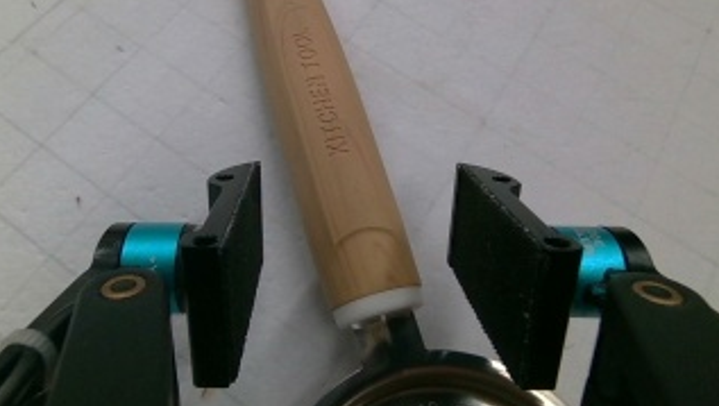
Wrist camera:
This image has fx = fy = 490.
(1) Where in the image do you see a light wooden handle, and how far from the camera (in millimeters)? Format: JSON
Solution: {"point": [325, 134], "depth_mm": 114}
(2) Guess how far pixel column 112, row 150 is from the lens. I need it in millimeters. Format: JSON
Solution: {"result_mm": 124}
(3) what depth is pixel column 150, row 268 at
I need it in millimeters. Format: JSON
Solution: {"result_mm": 70}
